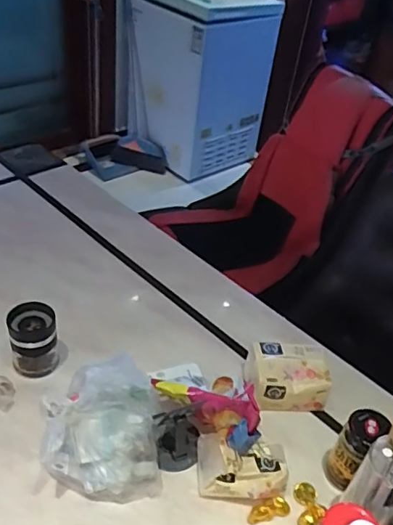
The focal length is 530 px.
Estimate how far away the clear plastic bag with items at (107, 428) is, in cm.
73.7
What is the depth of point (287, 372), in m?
0.81
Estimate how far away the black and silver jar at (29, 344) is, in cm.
82.2
